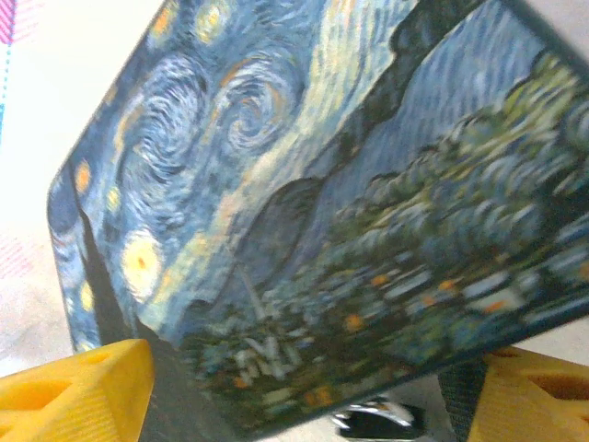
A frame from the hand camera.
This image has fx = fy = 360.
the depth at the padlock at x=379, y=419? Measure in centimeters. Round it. 13 cm
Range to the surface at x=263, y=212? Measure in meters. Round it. 0.08 m
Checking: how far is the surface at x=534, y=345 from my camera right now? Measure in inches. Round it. 4 in
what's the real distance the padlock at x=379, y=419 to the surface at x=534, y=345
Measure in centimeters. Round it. 6 cm
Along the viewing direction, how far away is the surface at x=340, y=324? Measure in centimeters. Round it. 7 cm
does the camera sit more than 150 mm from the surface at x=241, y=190 nope
